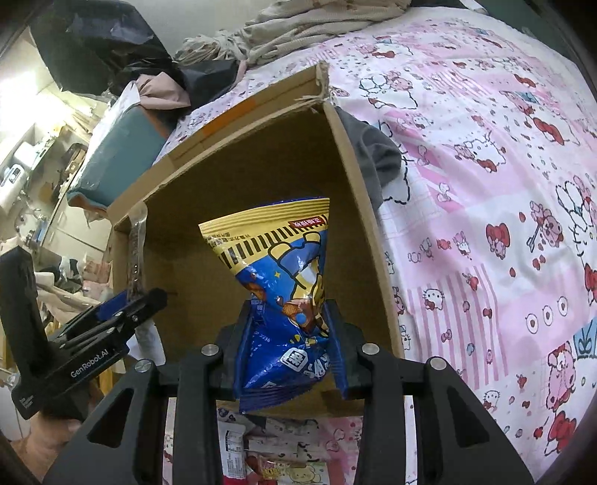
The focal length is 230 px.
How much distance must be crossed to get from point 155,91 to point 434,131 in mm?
961

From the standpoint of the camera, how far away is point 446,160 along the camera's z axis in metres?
0.19

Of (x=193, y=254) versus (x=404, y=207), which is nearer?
(x=404, y=207)

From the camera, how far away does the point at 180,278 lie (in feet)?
0.99

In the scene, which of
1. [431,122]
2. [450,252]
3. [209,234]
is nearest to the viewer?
[209,234]

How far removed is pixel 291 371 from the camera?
8.1 cm

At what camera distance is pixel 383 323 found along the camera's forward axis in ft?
0.56

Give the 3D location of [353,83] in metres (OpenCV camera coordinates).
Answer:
(0.116, -0.296, 0.323)

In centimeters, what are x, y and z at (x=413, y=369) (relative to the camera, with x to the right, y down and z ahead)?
(4.5, 4.3, 6.6)

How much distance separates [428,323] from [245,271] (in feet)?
0.53

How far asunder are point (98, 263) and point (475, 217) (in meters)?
2.64

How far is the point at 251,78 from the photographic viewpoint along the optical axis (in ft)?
2.04

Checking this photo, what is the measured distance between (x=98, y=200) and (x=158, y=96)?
1.743 ft

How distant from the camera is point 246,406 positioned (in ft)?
0.26

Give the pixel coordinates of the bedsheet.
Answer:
(485, 187)

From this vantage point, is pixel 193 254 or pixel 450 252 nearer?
pixel 450 252

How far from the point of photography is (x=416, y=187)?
20.3 centimetres

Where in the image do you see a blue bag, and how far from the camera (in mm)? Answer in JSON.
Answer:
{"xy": [284, 284], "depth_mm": 96}

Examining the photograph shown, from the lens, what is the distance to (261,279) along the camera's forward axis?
95 millimetres
